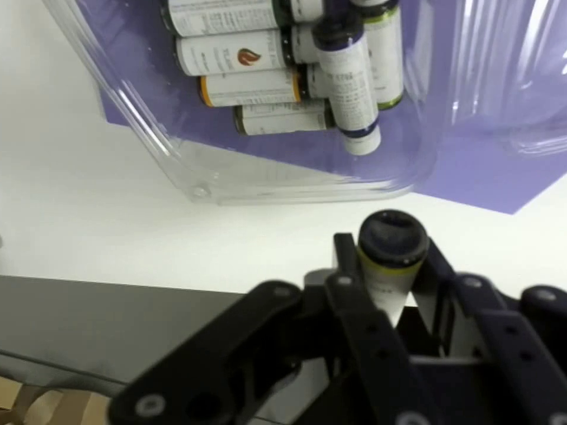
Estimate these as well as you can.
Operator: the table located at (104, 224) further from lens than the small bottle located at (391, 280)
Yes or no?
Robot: Yes
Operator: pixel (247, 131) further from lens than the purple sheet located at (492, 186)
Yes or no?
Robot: No
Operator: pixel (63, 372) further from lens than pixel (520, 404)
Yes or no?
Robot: Yes
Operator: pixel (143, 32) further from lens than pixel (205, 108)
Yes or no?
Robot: No
